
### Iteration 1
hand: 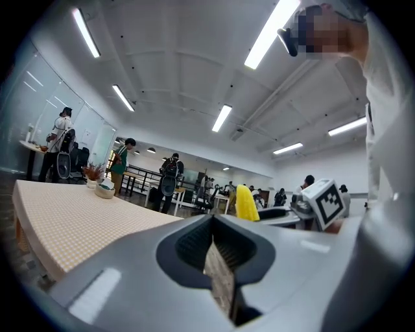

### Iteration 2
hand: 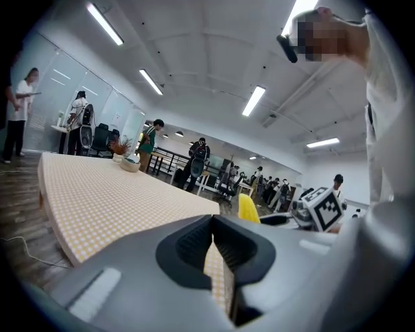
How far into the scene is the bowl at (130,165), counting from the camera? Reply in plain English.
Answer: The bowl at (130,165) sits 0.72 m from the camera.
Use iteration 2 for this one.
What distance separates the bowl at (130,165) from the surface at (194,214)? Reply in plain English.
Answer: The distance separating the bowl at (130,165) and the surface at (194,214) is roughly 0.70 m.
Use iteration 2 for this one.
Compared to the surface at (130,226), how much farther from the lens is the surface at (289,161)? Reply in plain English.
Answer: How much farther the surface at (289,161) is than the surface at (130,226) from the camera: 3.52 m.
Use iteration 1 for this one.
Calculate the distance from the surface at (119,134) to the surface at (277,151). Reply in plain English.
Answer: Going straight from the surface at (119,134) to the surface at (277,151) covers 6.88 m.
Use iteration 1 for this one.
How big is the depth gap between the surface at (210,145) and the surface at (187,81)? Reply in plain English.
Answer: The difference in camera distance, the surface at (210,145) minus the surface at (187,81), is 1.94 m.
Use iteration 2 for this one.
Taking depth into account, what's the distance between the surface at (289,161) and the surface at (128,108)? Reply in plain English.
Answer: The straight-line distance between the surface at (289,161) and the surface at (128,108) is 7.23 m.
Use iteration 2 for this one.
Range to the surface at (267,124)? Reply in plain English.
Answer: Looking through the camera, the surface at (267,124) is about 3.56 m away.
